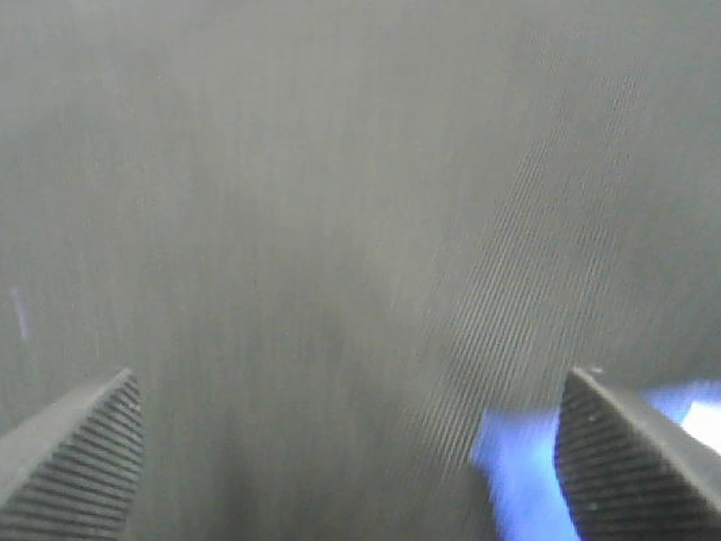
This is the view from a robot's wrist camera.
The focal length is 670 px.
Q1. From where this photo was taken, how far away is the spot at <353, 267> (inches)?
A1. 11.7 inches from the camera.

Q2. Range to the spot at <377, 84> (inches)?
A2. Estimated at 15.6 inches.

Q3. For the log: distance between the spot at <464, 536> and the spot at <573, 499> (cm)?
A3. Around 11.3 centimetres, point to point.

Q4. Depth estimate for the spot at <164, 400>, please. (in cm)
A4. Close to 25.6 centimetres.

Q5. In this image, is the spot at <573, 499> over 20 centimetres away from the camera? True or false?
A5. False

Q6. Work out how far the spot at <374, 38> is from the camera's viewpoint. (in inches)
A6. 17.1 inches or so.

